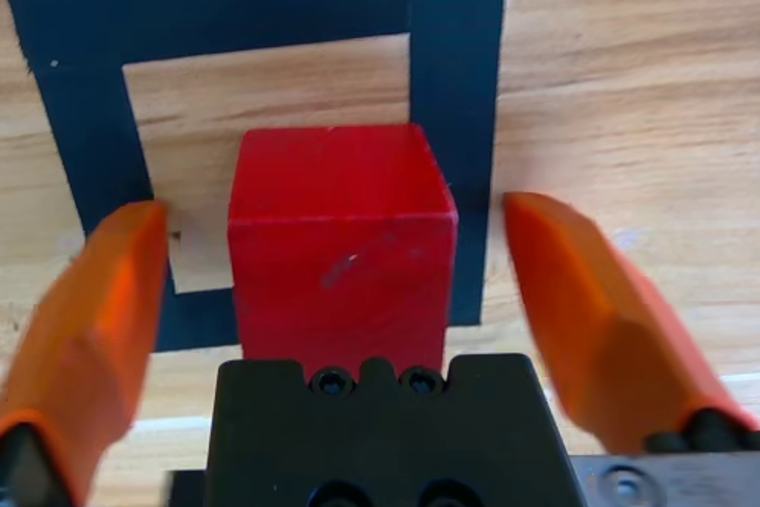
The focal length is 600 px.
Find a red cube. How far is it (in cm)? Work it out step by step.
Pixel: (339, 248)
Edge pixels: (231, 254), (454, 247)
Size in the image = √((454 - 231)² + (254 - 247)²) = 223 px
Real size ≈ 3.9 cm
Distance = focal length × real size / size in the image = 600 × 3.9 / 223 = 10.5 cm
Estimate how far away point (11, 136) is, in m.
0.14
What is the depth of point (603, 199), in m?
0.15
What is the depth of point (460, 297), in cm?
16.1
